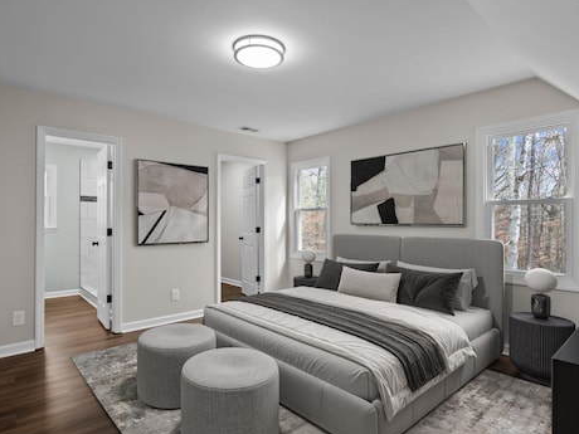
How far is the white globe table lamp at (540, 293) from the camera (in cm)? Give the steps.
Opposite edges: (540, 267), (540, 319)
Actual span ≈ 40.6 cm
Span in the image = 319 − 267 = 52 px
Focal length ≈ 380 px
Depth = focal length × actual span ÷ span in the image = 380 × 40.6 ÷ 52 = 296.7 cm
